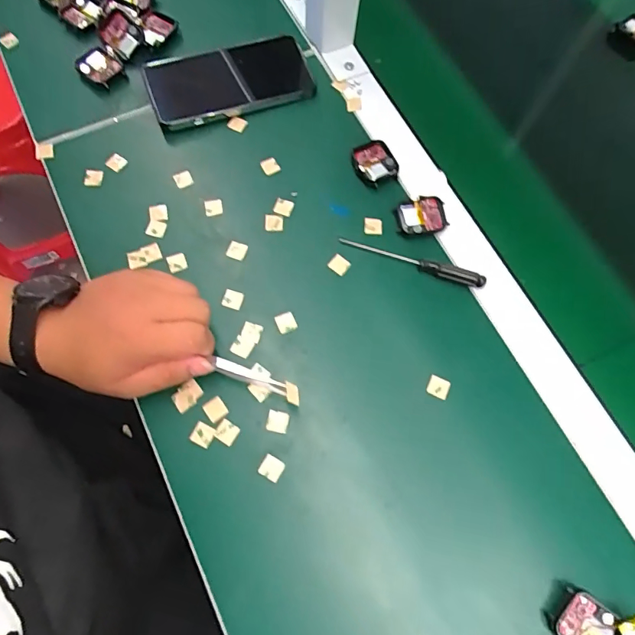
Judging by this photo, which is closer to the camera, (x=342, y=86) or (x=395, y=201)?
(x=395, y=201)

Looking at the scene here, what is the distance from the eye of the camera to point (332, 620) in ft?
1.08

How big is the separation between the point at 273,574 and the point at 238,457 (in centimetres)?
9.0

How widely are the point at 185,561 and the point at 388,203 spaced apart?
1.320 feet

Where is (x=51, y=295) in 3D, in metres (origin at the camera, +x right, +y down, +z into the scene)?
(-0.202, -0.017, 0.340)

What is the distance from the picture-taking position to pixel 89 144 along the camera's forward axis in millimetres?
432

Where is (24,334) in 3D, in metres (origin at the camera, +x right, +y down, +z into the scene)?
(-0.217, 0.013, 0.332)

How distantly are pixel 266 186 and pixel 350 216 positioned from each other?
88mm

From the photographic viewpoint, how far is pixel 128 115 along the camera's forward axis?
1.468ft

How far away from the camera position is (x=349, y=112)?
46.7cm

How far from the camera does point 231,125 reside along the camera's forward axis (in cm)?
45.2

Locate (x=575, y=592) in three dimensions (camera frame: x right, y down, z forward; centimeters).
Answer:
(18.3, 19.5, 31.7)

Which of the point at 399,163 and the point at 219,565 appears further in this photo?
the point at 399,163

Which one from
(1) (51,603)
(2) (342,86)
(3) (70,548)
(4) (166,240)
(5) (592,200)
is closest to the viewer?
(1) (51,603)

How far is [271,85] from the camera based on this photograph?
1.512 feet

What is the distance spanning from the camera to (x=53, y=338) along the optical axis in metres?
0.33

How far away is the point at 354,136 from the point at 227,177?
5.26 inches

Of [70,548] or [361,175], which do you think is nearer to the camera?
[70,548]

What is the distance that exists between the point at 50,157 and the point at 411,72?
674 millimetres

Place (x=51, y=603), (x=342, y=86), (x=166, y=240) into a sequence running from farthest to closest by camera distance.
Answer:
(x=342, y=86) → (x=166, y=240) → (x=51, y=603)

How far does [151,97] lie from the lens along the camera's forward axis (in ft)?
1.48

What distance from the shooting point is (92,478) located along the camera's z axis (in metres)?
0.38

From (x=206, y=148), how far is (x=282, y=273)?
15.7cm
